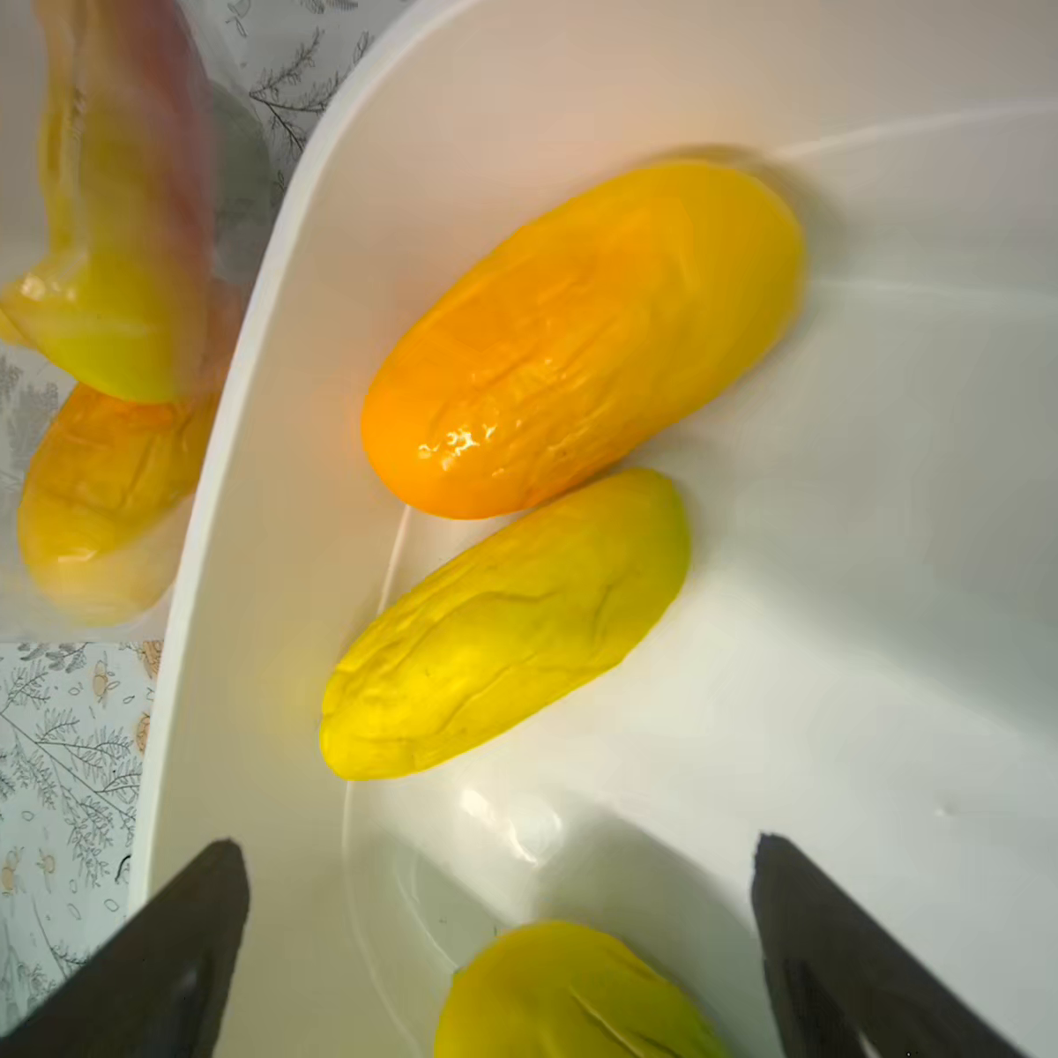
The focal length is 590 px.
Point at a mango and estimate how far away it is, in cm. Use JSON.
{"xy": [548, 600], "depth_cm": 14.8}
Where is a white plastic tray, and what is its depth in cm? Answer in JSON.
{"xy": [984, 663], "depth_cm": 14.1}
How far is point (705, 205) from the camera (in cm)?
12.8
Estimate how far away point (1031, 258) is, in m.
0.135
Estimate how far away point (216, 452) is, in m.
0.145
